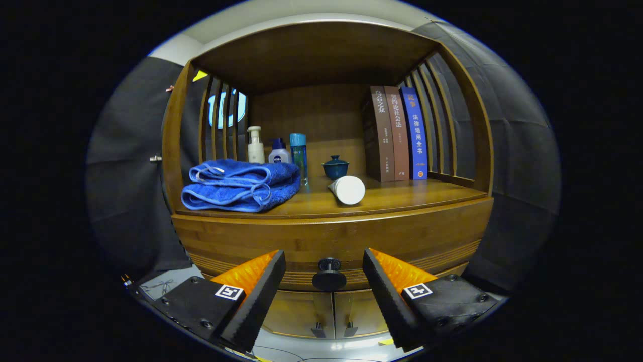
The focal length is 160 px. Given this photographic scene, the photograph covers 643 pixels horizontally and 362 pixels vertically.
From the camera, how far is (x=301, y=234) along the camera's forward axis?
7.06 inches

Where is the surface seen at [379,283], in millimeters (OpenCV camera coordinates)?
(37, 75, 91)

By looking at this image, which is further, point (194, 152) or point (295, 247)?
point (194, 152)

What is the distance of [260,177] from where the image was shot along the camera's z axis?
22.6 cm

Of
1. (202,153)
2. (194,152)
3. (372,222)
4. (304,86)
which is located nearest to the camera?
(372,222)

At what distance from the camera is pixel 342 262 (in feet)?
0.61

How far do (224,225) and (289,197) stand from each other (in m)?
0.12

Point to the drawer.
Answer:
[332, 236]

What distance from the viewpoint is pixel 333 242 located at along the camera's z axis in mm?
181

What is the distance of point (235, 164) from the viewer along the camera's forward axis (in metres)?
0.30

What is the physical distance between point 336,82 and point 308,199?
0.47 metres

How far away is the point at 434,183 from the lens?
0.29m

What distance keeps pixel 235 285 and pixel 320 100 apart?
0.57 m

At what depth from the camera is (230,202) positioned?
0.672 ft

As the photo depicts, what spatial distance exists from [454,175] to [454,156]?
0.05 meters

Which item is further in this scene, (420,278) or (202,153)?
(202,153)

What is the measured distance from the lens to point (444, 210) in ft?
0.55

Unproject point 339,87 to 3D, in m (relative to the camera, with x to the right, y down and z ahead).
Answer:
(0.048, -0.392, 0.464)
